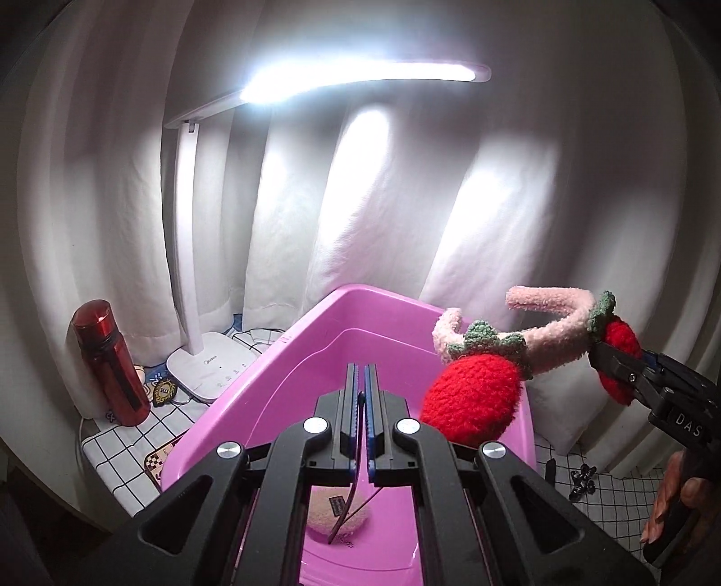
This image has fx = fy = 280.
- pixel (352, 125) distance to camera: 27.0 cm
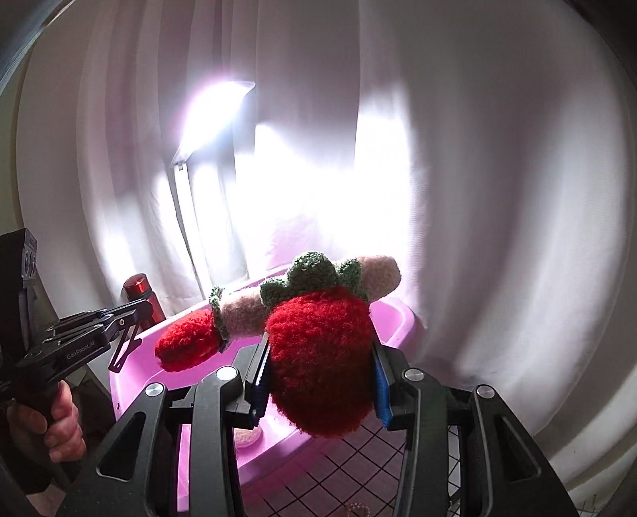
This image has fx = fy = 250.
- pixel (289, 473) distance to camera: 21.7 cm
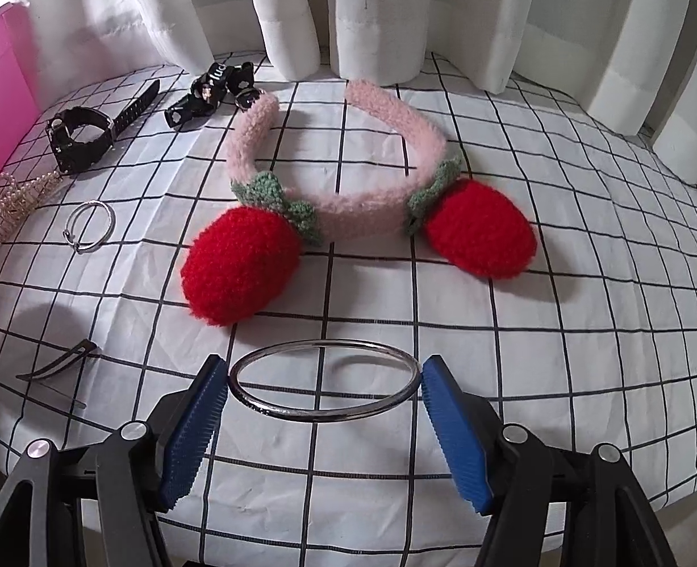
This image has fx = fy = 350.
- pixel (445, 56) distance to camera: 32.2 cm
